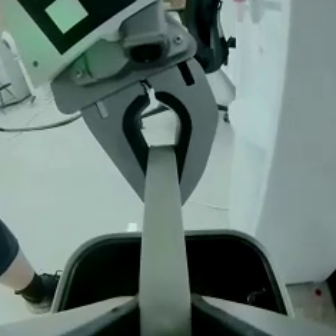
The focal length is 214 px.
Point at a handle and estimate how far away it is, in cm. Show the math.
Pixel: (165, 238)
Endpoints: (138, 274), (187, 274)
Size in pixels = 187 - 138 = 49 px
True size ~ 2.4 cm
Distance from the camera = focal length * true size / size in pixels = 214 * 2.4 / 49 = 10.5 cm
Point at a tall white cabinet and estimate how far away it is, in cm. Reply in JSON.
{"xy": [335, 52], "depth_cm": 18.8}
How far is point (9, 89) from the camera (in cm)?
279.2
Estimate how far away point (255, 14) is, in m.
0.245
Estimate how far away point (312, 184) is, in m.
0.320
